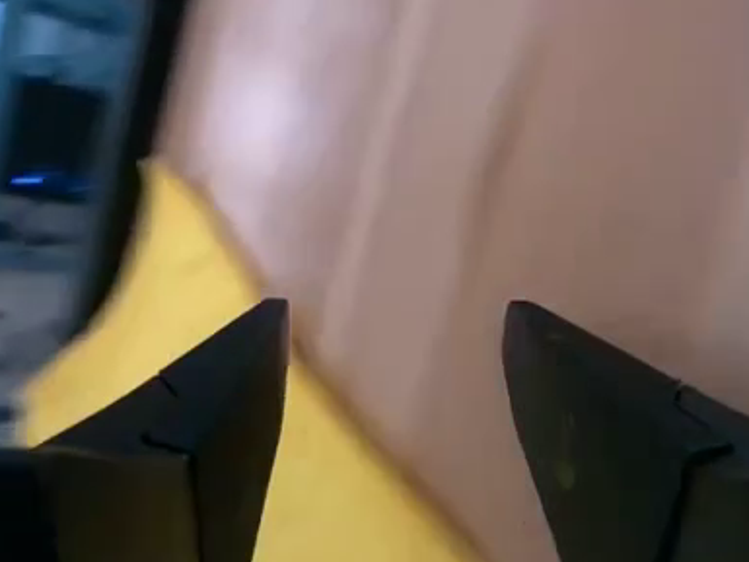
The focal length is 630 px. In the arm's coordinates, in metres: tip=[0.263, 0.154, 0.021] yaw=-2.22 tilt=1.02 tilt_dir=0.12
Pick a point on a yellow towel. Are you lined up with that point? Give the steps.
Yellow towel: pixel (316, 491)
Spot straight below the gripper: (515, 347)
Gap right in the picture ≈ -0.065 m
Gap up in the picture ≈ -0.032 m
Picture right, in the arm's axes = (cos(yaw), sin(yaw)) = (cos(-2.22), sin(-2.22)) = (-0.605, -0.797)
Picture up, in the arm's axes = (-sin(yaw), cos(yaw)) = (0.797, -0.605)
Move = gap right × picture right + gap up × picture up = -0.065 × (-0.605, -0.797) + (-0.032) × (0.797, -0.605) = (0.014, 0.071) m
Target = tip + move = (0.263, 0.154) + (0.014, 0.071) = (0.277, 0.225) m
Length of the move = √(0.014² + 0.071²) = 0.072 m
Lined up (within 0.02 m)? 0.072 ≥ 0.02, so no
